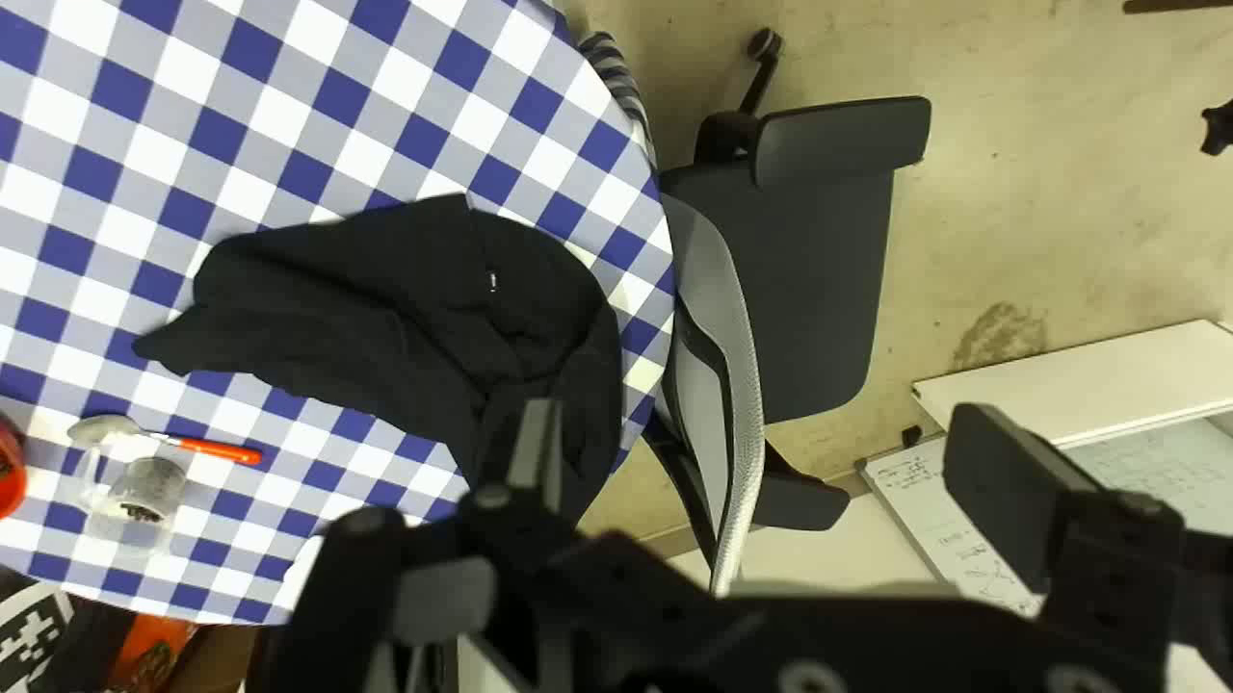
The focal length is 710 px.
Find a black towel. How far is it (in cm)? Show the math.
Position in the image: (417, 314)
Opposite edges: (217, 245), (620, 399)
Apparent span = √((620 - 217)² + (399 - 245)²) = 431 px
True span ≈ 46.2 cm
Depth = focal length × true span / apparent span = 710 × 46.2 / 431 = 76.1 cm
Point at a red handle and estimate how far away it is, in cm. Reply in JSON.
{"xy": [224, 450], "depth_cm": 82.2}
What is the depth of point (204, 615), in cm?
96.5
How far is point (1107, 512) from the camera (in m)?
0.113
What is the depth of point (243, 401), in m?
0.804
